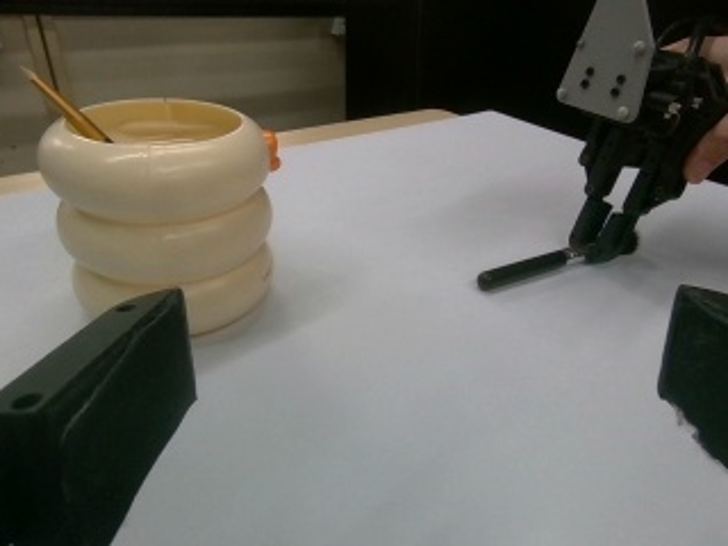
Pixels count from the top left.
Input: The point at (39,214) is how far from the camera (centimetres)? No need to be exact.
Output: It's about 35 cm away.
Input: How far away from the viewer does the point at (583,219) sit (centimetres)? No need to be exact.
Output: 35 cm or so.
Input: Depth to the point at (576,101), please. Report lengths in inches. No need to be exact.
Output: About 11 in from the camera.
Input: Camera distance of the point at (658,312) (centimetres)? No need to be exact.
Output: 31 cm, roughly.
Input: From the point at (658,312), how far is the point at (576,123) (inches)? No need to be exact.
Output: Estimated: 38 in.
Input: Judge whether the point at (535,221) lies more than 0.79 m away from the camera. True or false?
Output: False
